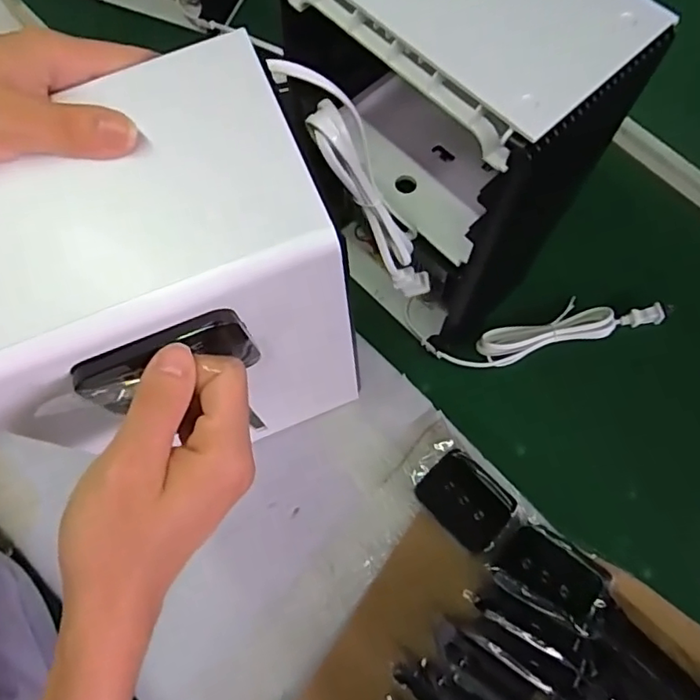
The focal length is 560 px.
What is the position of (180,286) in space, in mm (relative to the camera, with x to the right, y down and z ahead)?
(-76, -29, 253)

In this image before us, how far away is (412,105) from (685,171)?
405mm

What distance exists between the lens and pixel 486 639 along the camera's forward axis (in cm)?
45.2

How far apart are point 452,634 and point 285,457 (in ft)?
0.724

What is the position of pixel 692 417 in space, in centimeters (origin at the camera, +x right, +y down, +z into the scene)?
(40.2, 7.9, 65.7)

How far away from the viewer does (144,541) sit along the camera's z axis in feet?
0.770

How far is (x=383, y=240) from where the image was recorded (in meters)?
0.444

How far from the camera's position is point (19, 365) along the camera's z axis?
0.248 metres

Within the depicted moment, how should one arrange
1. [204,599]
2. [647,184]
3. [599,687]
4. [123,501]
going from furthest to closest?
[647,184] → [204,599] → [599,687] → [123,501]

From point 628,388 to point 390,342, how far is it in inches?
12.04

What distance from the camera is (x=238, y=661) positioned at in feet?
1.694

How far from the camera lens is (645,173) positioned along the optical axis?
0.669m

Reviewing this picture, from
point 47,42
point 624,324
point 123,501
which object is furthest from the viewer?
point 624,324

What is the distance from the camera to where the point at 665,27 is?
31.5cm

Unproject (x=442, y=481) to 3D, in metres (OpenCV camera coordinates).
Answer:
(0.089, 0.126, 0.538)

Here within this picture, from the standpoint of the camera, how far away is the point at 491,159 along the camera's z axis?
0.315 metres

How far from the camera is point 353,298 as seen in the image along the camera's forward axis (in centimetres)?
64.9

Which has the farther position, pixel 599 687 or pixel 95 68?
pixel 599 687

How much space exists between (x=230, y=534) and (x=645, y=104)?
0.989 meters

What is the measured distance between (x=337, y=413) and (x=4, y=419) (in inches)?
13.26

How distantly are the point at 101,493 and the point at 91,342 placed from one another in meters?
0.068

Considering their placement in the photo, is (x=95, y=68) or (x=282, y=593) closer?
(x=95, y=68)

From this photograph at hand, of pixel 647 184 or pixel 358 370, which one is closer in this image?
pixel 358 370
